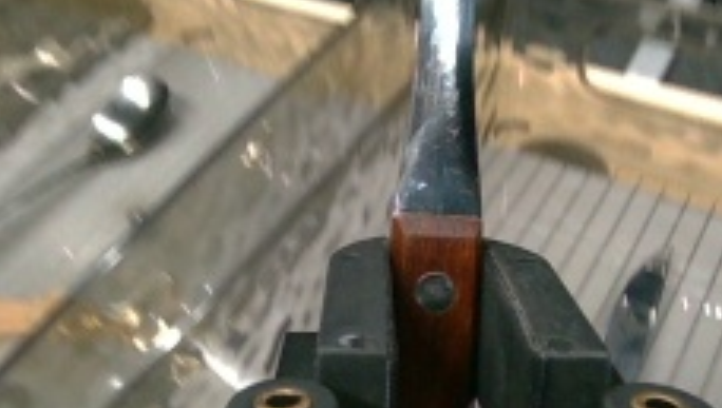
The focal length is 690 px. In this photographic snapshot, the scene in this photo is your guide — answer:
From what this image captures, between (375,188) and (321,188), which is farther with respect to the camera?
(375,188)

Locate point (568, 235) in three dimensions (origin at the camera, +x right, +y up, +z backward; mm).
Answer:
(82, -13, -272)

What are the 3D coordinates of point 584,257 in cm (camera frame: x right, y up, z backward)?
(8.6, -2.1, -26.4)

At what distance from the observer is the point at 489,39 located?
0.28 metres

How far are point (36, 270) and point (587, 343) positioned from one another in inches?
10.77

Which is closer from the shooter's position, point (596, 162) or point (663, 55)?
point (663, 55)

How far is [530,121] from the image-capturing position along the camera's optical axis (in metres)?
0.31

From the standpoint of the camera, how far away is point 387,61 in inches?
11.31

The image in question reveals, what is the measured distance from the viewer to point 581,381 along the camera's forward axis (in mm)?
68

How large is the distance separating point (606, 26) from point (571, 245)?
84 mm

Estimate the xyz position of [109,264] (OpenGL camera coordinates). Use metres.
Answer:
(-0.070, -0.017, -0.191)

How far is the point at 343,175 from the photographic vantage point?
0.709 ft

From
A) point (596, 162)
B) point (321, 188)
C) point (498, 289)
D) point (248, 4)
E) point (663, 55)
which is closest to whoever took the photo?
point (498, 289)

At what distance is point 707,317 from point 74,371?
209 mm

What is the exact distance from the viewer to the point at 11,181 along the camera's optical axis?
0.33 m

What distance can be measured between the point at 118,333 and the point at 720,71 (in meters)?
0.22

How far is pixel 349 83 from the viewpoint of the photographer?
0.881 ft

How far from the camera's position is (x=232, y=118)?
0.34m

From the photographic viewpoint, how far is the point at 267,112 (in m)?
0.23

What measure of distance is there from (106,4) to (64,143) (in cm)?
8.2

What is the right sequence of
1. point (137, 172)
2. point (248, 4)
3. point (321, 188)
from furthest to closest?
point (248, 4) > point (137, 172) > point (321, 188)

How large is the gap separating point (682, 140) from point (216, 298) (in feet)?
0.64

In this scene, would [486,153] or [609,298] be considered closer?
[609,298]
